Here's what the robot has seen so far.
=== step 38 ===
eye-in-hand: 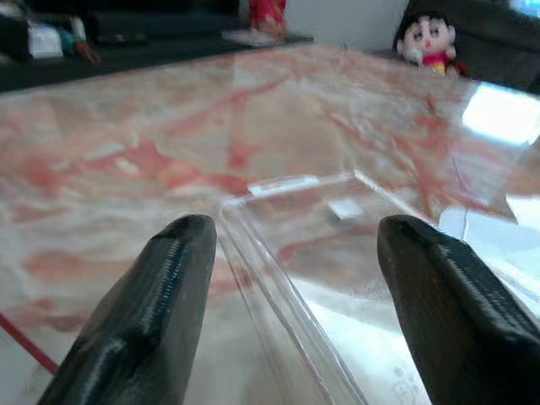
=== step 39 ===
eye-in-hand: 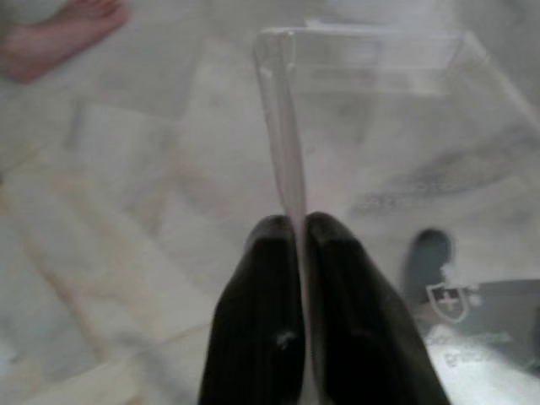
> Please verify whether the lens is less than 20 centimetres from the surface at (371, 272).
yes
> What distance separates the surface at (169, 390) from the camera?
62.3 centimetres
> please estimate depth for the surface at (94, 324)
63.6 centimetres
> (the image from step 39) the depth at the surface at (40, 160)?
81.6 centimetres
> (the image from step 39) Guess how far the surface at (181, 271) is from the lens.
62.9 centimetres
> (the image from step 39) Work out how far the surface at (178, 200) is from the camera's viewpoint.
64.2 centimetres
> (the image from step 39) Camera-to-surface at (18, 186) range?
81.4 centimetres
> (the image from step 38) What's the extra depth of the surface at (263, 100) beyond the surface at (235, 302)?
26.2 centimetres
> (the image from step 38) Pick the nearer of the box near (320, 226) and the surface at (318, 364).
the surface at (318, 364)
